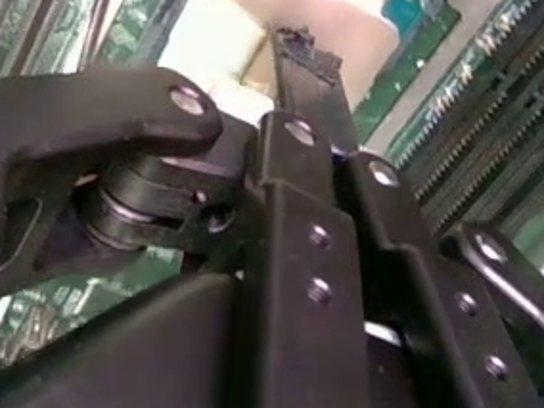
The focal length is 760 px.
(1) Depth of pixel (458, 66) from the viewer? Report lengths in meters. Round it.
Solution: 0.17 m
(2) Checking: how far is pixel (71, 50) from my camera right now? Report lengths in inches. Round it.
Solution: 6 in
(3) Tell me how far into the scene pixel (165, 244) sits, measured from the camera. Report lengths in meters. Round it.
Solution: 0.12 m
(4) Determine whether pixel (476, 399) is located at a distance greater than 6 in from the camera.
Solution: no
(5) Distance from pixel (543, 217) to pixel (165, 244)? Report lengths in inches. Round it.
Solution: 5 in
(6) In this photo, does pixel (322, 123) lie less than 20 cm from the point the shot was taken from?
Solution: yes
